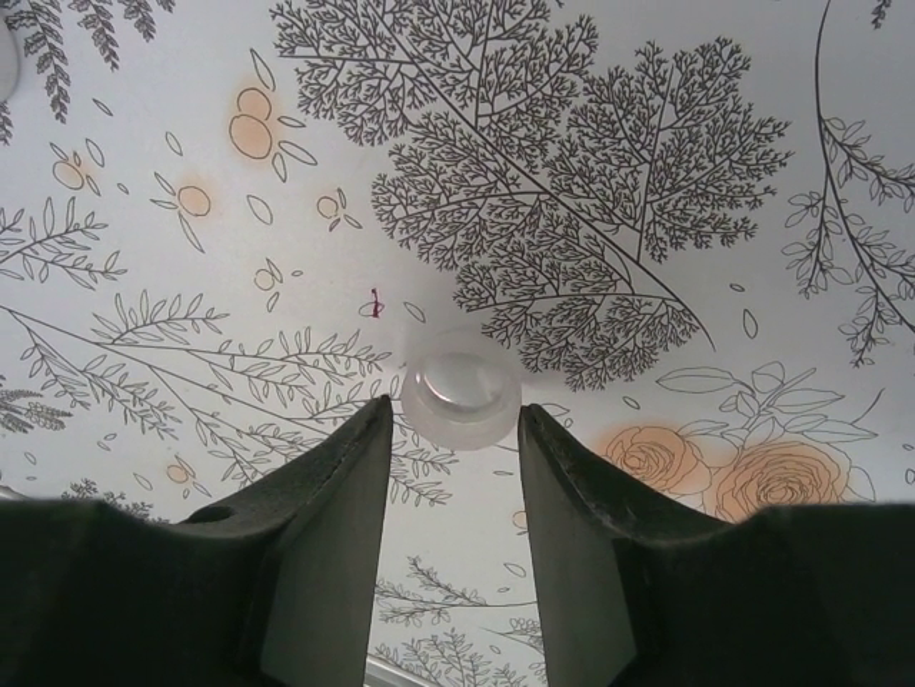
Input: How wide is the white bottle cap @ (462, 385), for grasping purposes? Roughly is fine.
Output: about 3 cm
